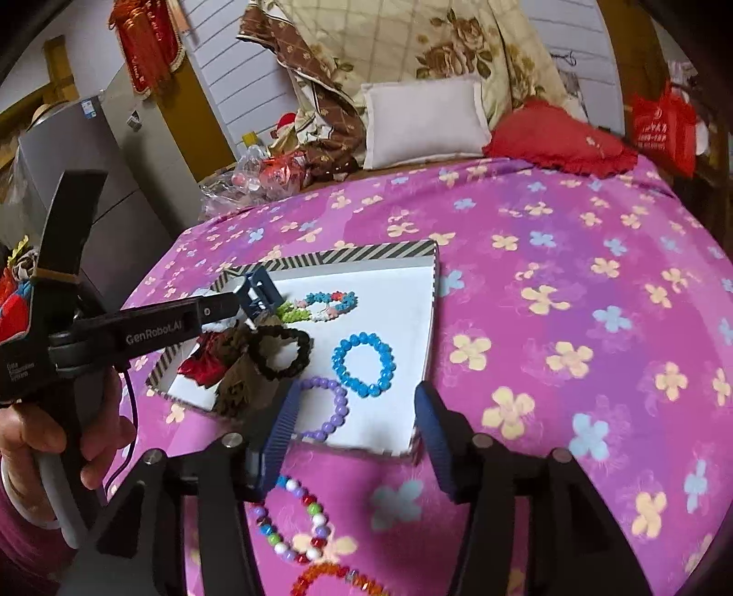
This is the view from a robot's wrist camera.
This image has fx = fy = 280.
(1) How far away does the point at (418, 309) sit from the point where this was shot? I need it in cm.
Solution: 27.3 centimeters
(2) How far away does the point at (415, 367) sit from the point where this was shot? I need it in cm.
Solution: 22.8 centimeters
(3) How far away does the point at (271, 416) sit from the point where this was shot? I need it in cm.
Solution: 9.2 centimeters
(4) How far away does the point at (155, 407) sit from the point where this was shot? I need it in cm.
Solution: 29.7 centimeters
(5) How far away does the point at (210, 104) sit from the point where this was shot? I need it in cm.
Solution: 92.4 centimeters
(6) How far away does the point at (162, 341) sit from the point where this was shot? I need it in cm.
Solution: 11.1 centimeters
